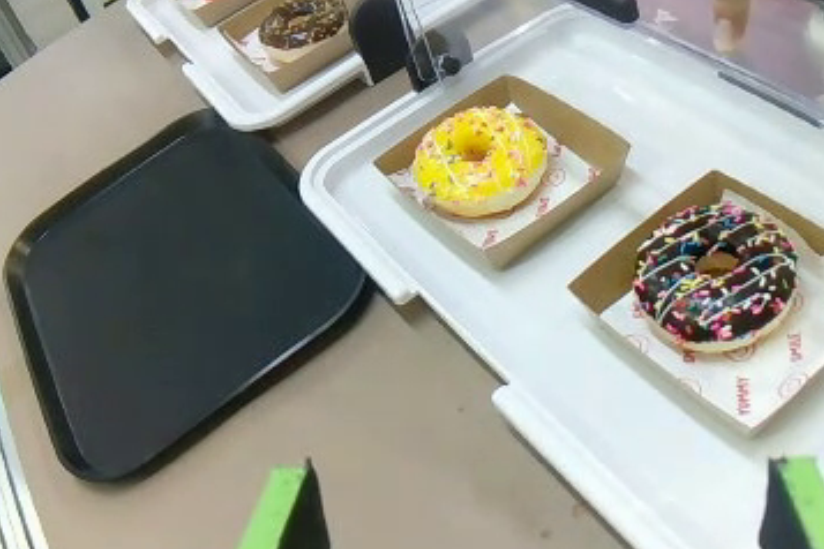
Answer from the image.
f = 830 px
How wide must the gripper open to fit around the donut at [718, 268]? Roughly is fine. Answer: 4 in
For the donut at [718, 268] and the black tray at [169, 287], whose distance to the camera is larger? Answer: The black tray
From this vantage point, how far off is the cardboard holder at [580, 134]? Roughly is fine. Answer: 23 in
